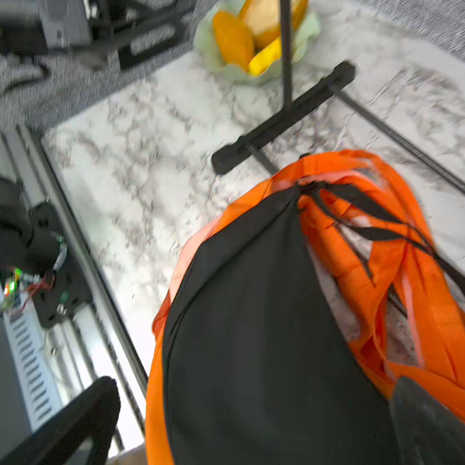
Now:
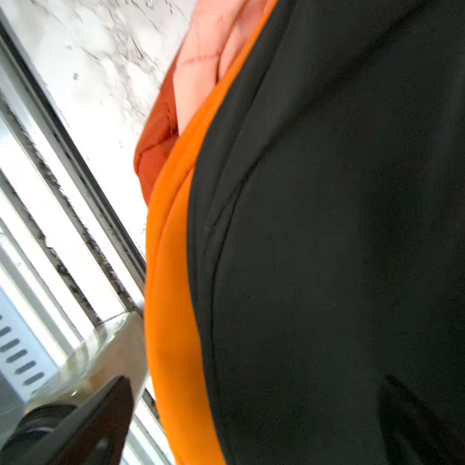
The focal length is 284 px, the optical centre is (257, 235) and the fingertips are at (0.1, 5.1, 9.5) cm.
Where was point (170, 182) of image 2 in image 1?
[161, 322]
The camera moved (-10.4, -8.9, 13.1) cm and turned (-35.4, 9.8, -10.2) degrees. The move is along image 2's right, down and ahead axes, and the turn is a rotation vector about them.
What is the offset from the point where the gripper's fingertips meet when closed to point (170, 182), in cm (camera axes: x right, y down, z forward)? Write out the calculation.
In image 1: (161, 322)
Lens distortion: small
Corrected for the turn = (161, 322) rotated by (35.4, -9.8, 10.2) degrees = (99, 115)
Parallax in x = 99 - 170 = -71 px
Pixels from centre = 99 - 257 = -158 px
Depth = (focal length * move right - pixels from centre * move ahead) / parallax = (284 * (-10.4) - (-158) * 13.1) / (-71) = (-2953.6 - (-2069.8)) / (-71) = -883.8 / (-71) = 12.4 cm
Right of the camera = (x - centre x) * depth / focal length = (170 - 257) * 12.4 / 284 = -3.8 cm
Down from the camera = (y - centre y) * depth / focal length = (182 - 235) * 12.4 / 284 = -2.3 cm
Offset = (right, down, depth) - fingertips = (-3.8, -2.3, 12.4) - (0.1, 5.1, 9.5) = (-3.9, -7.4, 2.9) cm
Would the fingertips close on that exact spot? no
